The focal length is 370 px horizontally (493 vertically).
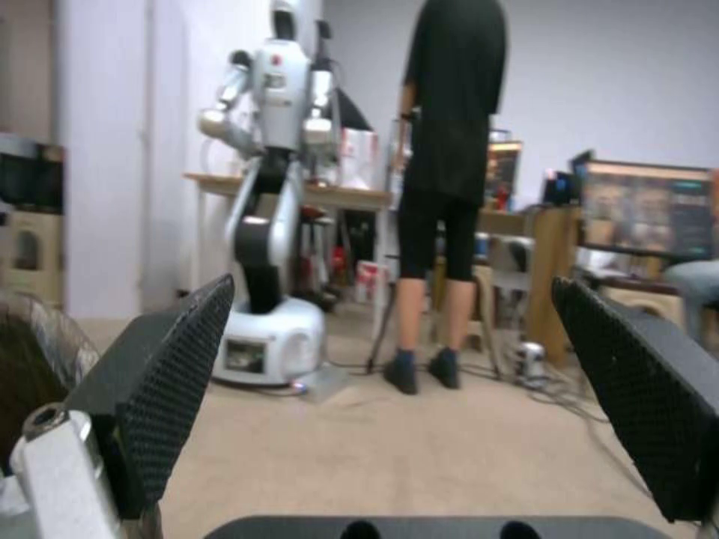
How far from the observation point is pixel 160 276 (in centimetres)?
204.7

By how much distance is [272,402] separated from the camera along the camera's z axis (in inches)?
48.57

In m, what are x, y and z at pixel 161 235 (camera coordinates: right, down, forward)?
(-1.131, -0.148, 2.015)

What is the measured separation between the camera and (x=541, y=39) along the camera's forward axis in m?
3.434

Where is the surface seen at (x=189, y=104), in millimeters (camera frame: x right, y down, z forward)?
(-1071, -764, 2208)

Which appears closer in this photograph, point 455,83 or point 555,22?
point 455,83

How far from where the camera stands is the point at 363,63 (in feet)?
12.163

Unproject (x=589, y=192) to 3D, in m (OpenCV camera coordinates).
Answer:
(0.869, -0.229, 1.407)

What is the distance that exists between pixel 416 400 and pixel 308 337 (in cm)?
43.6

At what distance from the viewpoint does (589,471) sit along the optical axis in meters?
1.045

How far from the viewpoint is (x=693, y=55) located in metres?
3.278

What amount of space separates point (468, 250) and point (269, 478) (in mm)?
972

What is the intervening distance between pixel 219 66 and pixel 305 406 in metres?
1.745

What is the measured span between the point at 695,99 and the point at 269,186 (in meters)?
3.921

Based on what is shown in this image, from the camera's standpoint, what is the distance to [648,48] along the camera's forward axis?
3314mm

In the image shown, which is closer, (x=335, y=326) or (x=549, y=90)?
(x=335, y=326)

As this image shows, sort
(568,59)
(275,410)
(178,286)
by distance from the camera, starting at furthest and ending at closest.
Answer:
(568,59)
(178,286)
(275,410)

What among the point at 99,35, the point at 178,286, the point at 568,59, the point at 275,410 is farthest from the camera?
the point at 568,59

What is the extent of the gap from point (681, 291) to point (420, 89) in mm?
1133

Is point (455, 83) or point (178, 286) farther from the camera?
point (178, 286)

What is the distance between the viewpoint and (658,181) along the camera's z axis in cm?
136.3

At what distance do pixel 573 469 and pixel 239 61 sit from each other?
1557 mm

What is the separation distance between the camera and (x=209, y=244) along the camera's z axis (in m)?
2.226
